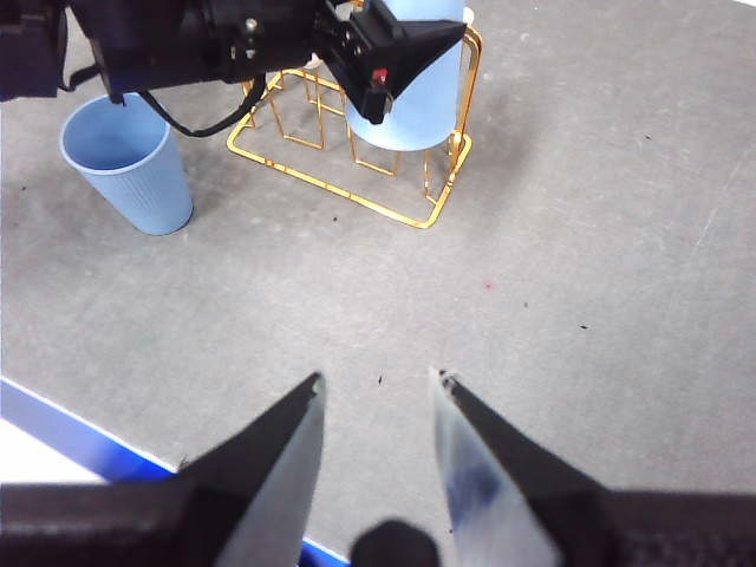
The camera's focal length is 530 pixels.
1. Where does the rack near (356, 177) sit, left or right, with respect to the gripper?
left
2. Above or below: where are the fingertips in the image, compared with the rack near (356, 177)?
below
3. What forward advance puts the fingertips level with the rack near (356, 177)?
0.419 m
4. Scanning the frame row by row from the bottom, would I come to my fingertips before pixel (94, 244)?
yes
